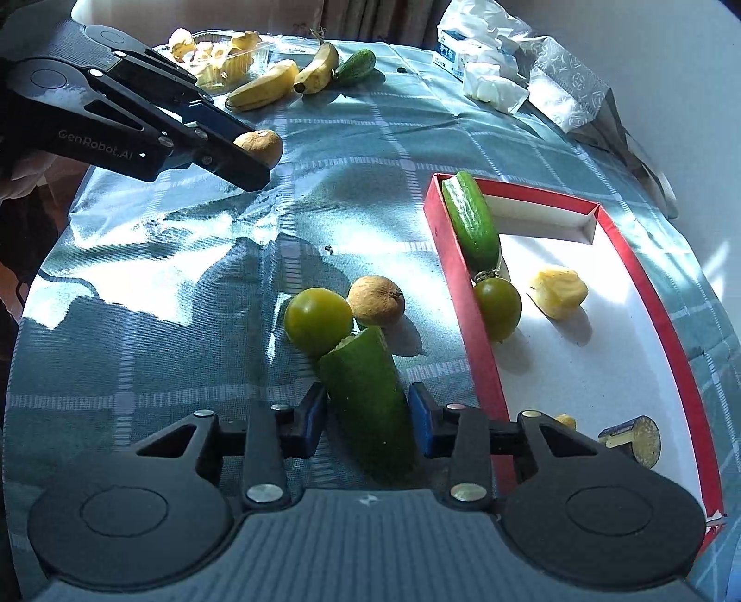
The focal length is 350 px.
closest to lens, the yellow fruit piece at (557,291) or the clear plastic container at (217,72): The yellow fruit piece.
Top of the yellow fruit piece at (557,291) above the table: 1.2 inches.
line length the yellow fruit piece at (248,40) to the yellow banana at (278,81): 3.6 inches.
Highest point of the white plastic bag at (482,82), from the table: 2.3 inches.
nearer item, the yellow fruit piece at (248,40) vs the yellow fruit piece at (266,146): The yellow fruit piece at (266,146).
